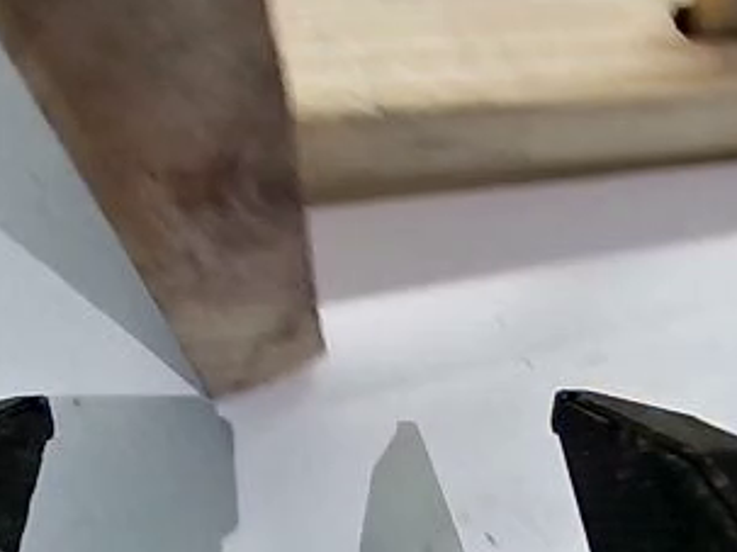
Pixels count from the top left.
what is distance of the surface at 580,8 to the camera
(Unit: centimeters) Round it. Digits only.
17
The surface at 645,83 — depth, in centimeters? Round it. Digits only.
16
Which is farther from the spot the photo was taken from, the surface at 548,271 or the surface at 154,482?
surface at 548,271
What's the distance to the surface at 414,322 from the camera position, in centimeters? Round it. Digits only.
15
So how far is the surface at 363,397 from the surface at 645,83, in centimeters? Round it. Digits only.
8
Are the camera and the surface at 465,108 separated by more than 6.3 centimeters? Write 1 for yes and 0 for no.
1
Compute the norm of the vector from the surface at 548,271 to the surface at 580,8. (Unit: centimeters) Round it. Digits only.
5
What depth would a depth sensor at the camera report for the surface at 363,397, in centimeters? Round it. Digits only.
14
